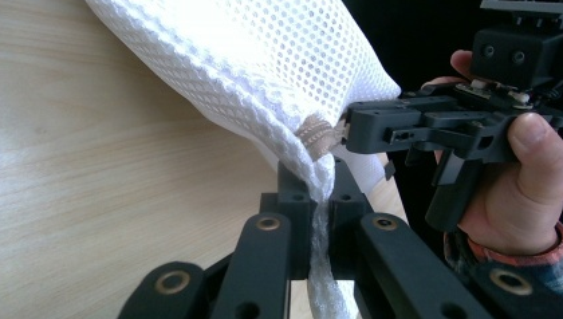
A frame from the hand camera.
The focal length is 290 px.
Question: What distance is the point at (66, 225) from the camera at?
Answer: 12.4 centimeters

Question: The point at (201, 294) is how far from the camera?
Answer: 5.6 centimeters

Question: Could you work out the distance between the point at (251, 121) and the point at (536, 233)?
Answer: 21.7 centimeters

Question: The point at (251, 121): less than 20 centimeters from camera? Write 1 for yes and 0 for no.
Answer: 1

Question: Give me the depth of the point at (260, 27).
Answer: 14.1 centimeters

